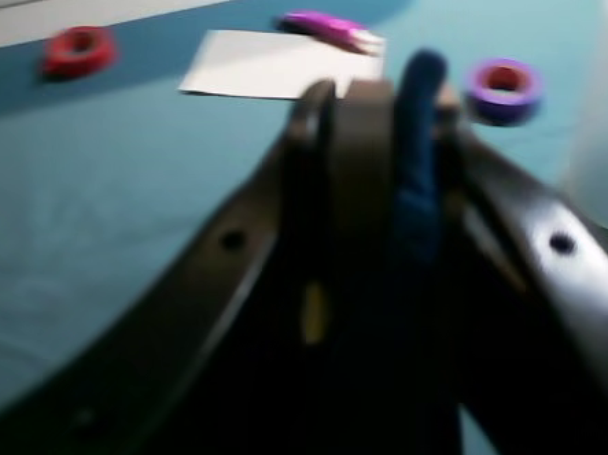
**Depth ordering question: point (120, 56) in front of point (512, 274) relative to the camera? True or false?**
false

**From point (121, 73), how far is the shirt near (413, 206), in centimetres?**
about 50.8 centimeters

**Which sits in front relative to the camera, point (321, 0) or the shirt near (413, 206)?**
the shirt near (413, 206)

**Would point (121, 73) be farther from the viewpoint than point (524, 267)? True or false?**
true

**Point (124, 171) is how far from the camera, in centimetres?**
about 49.9 centimeters

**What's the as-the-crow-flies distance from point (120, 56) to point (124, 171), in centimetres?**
about 12.7 centimeters

